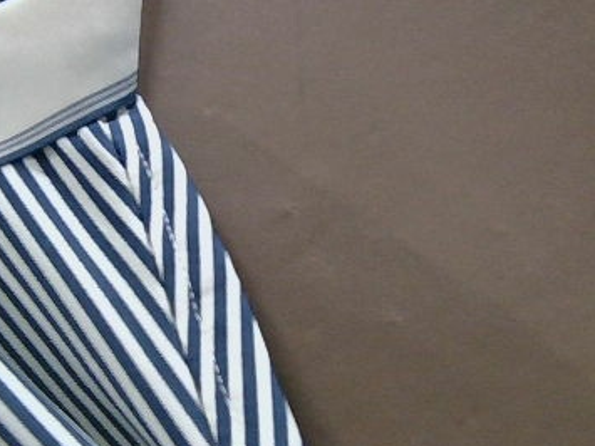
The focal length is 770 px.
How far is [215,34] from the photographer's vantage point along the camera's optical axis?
212 millimetres

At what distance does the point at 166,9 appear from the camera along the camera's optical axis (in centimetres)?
21.3

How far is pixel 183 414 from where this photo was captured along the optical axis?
0.584 feet

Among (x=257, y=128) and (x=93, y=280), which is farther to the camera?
(x=257, y=128)

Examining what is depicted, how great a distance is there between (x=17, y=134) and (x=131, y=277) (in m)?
0.048

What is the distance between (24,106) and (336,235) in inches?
3.47

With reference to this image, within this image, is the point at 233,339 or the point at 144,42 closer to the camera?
the point at 233,339

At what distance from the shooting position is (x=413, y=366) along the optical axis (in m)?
0.207

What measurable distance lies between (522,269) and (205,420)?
9.2cm

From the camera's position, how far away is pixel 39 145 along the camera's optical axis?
19.6 centimetres

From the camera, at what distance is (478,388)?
0.678 feet

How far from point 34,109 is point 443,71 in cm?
10.8

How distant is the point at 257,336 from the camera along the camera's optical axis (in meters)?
0.190

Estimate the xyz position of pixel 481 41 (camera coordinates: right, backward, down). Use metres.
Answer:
(0.048, -0.213, -0.048)

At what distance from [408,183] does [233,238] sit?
0.160ft

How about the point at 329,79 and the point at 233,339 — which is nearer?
the point at 233,339

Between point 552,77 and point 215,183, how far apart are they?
0.305 ft

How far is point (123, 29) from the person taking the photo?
0.669 ft

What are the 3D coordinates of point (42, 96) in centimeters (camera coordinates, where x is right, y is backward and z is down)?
(-6.6, -19.6, -3.3)

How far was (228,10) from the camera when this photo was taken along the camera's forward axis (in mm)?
213

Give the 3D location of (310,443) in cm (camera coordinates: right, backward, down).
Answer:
(0.4, -20.5, 5.9)
